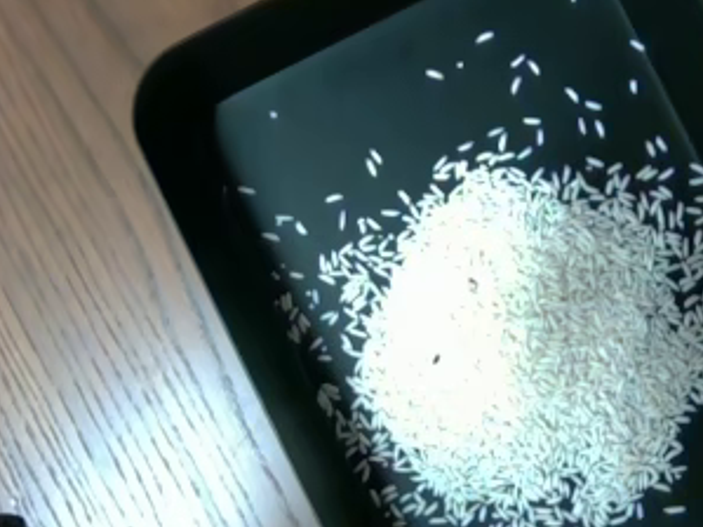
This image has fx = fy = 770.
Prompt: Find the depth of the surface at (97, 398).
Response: Looks like 30.0 centimeters.

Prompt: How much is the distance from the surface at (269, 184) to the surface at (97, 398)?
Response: Looks like 10.6 centimeters.

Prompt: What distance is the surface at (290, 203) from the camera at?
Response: It's about 28.9 centimeters away.

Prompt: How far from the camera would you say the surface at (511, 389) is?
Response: That's 27.8 centimeters.

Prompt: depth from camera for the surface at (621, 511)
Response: It's roughly 27.3 centimeters from the lens.

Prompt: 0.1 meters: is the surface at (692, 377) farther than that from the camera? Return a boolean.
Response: true

